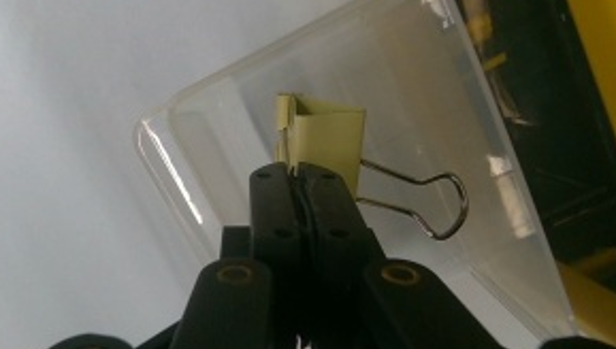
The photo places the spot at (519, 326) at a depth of 24 centimeters.
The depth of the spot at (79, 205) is 21 centimeters.
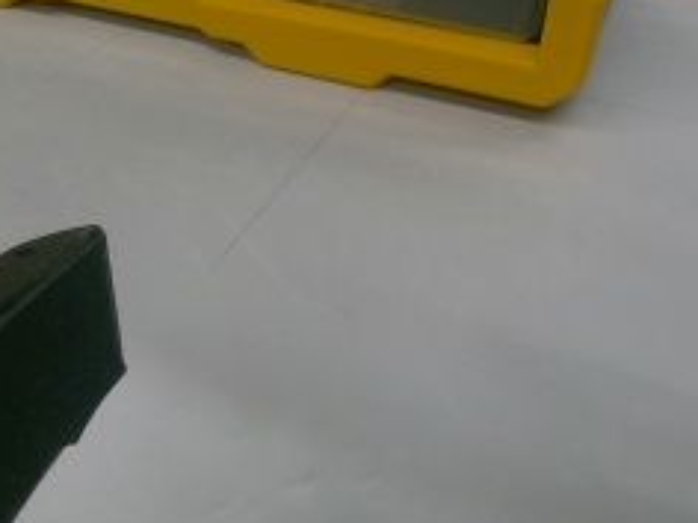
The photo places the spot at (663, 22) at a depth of 29 centimeters.
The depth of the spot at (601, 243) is 19 centimeters.
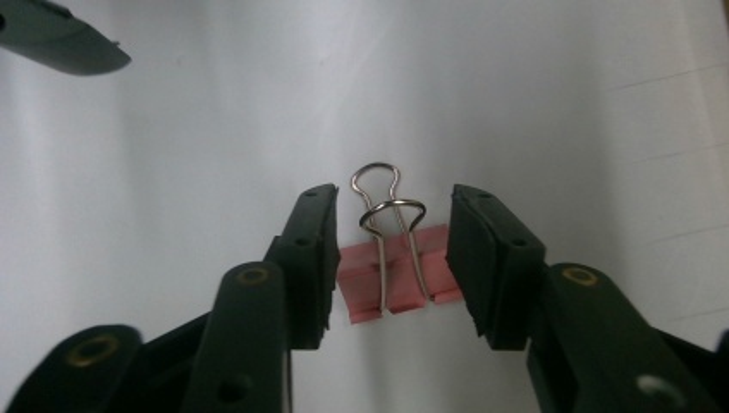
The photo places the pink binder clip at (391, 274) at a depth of 14 centimeters.
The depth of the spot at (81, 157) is 14 centimeters.
